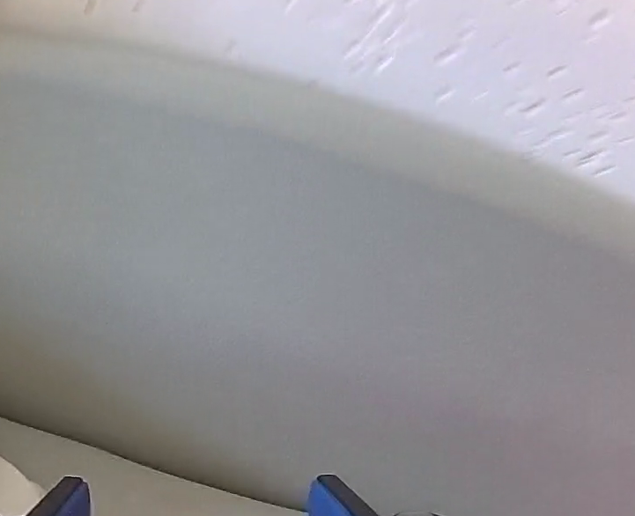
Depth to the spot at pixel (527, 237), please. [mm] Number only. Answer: 445
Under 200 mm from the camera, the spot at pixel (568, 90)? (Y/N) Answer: N
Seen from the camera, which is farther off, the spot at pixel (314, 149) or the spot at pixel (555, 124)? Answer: spot at pixel (555, 124)
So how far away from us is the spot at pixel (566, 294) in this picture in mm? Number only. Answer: 445
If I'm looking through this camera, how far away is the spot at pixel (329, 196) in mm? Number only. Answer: 443
